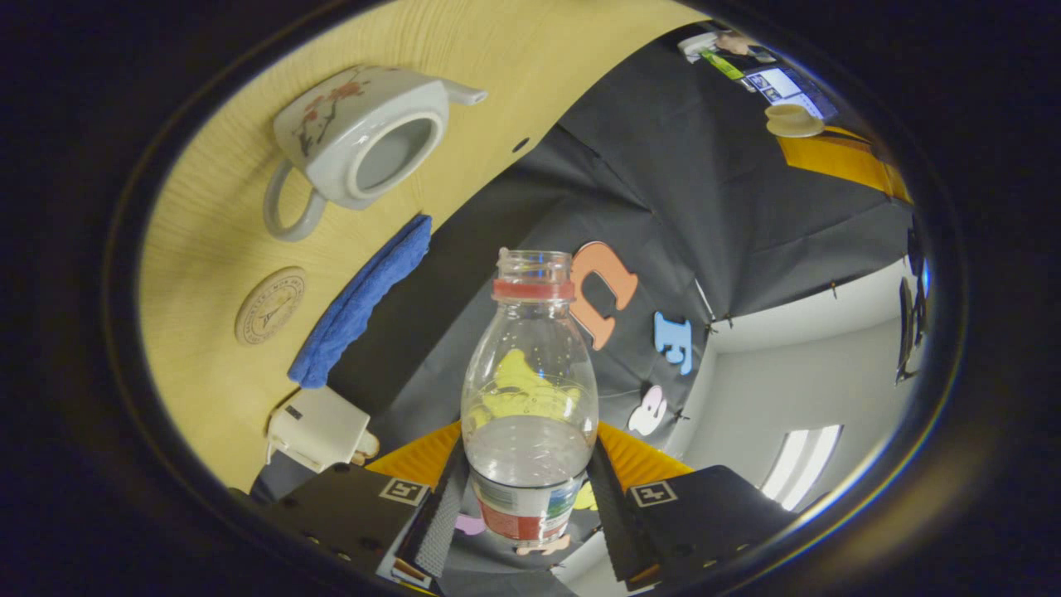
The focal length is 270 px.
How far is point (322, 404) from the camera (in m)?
0.36
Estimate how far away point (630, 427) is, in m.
0.81
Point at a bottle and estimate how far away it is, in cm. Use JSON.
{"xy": [528, 399], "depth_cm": 9.8}
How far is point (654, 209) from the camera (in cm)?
75.9
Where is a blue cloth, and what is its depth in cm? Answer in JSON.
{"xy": [344, 322], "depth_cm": 35.3}
